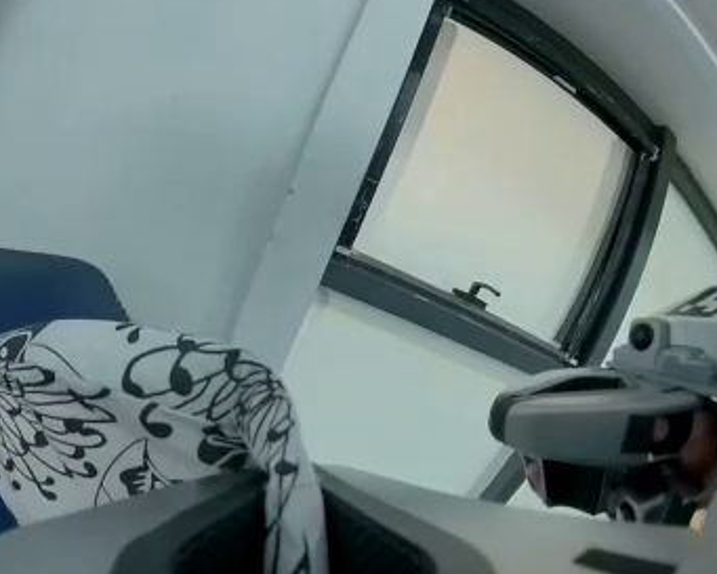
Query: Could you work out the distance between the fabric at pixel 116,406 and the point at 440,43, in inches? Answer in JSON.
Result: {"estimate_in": 27.9}
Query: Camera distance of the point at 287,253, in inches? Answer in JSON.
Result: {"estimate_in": 15.5}
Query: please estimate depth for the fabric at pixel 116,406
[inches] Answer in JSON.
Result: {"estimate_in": 3.4}
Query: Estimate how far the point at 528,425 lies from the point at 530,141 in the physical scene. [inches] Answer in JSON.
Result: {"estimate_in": 24.9}
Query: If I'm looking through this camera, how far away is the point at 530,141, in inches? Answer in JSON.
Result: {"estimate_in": 23.4}
